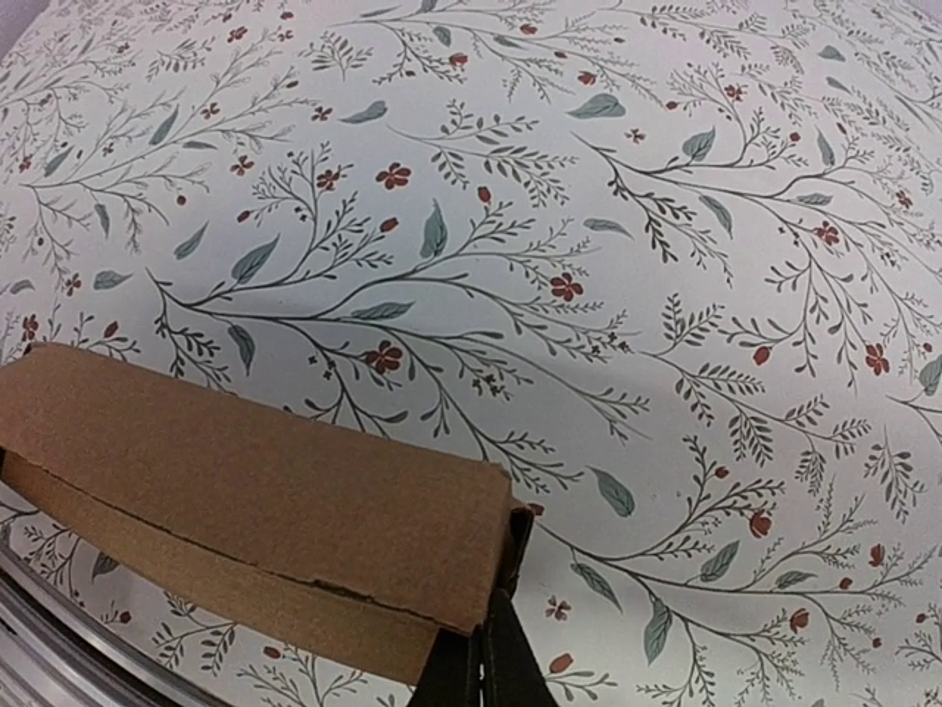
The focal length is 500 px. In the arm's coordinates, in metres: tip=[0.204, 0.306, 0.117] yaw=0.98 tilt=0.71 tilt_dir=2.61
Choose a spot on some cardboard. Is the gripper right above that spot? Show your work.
Cardboard: pixel (339, 541)
Going straight down, the gripper lands at: (491, 548)
Gap right in the image ≈ -0.024 m
Gap up in the image ≈ 0.015 m
Image right, in the arm's axes = (cos(yaw), sin(yaw)) = (cos(0.98), sin(0.98)) = (0.557, 0.830)
Image up, in the arm's axes = (-sin(yaw), cos(yaw)) = (-0.830, 0.557)
Move = gap right × image right + gap up × image up = -0.024 × (0.557, 0.830) + 0.015 × (-0.830, 0.557) = (-0.026, -0.012) m
Goal = tip + move = (0.204, 0.306) + (-0.026, -0.012) = (0.178, 0.294) m
Distance to move = √((-0.026)² + (-0.012)²) = 0.029 m
Lined up (within 0.02 m)? 0.029 ≥ 0.02, so no
